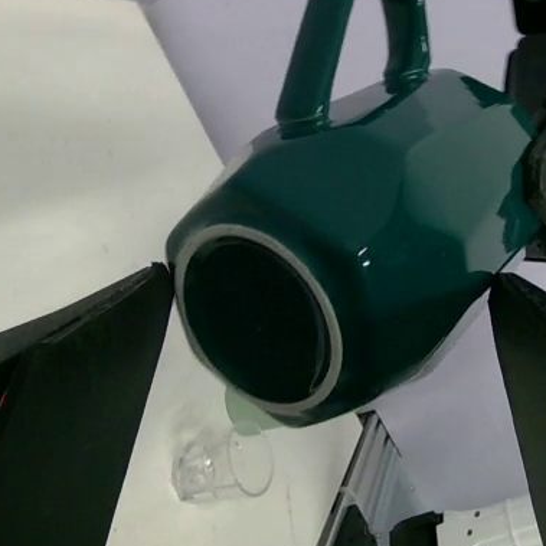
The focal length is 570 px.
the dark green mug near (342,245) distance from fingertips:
3.8 centimetres
